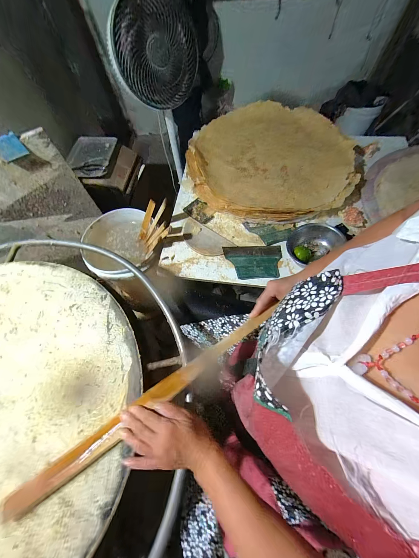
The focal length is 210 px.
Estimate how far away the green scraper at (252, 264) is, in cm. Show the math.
Opposite edges: (224, 257), (282, 256)
Physical size: about 18.9 cm
Size in pixels = sqrt((282 - 224)^2 + (257 - 256)^2) = 58 px
Distance = focal length * physical size / size in pixels = 210 * 18.9 / 58 = 68.4 cm
